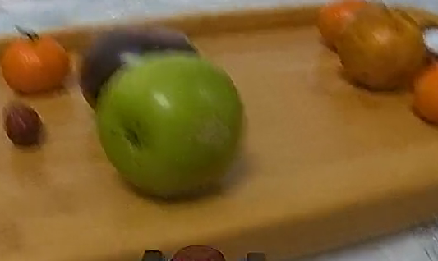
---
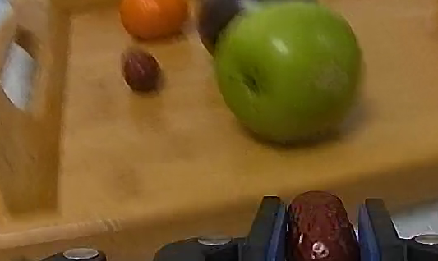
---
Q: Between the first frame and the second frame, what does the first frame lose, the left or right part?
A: left
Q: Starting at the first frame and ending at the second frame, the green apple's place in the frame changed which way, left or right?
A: right
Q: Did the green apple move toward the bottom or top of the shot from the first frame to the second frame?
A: top
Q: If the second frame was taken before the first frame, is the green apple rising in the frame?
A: no
